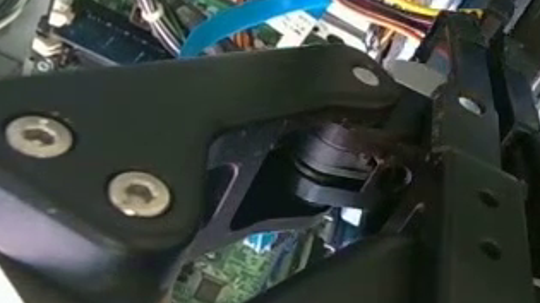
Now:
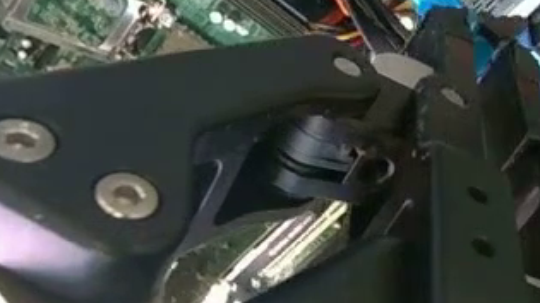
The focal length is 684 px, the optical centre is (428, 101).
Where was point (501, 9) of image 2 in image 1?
hidden
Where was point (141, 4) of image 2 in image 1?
hidden
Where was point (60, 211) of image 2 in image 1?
on the gripper
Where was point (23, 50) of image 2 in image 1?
hidden
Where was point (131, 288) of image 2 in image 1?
on the gripper
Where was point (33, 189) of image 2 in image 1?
on the gripper
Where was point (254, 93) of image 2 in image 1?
on the gripper
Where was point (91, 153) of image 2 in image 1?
on the gripper
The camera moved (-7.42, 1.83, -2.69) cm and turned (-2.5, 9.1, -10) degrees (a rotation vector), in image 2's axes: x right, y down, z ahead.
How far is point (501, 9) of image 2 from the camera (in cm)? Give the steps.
Same point in image 1: hidden, so can't triangulate
Depth ≈ 22.7 cm
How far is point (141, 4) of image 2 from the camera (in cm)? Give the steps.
Same point in image 1: hidden, so can't triangulate
Depth ≈ 35.2 cm
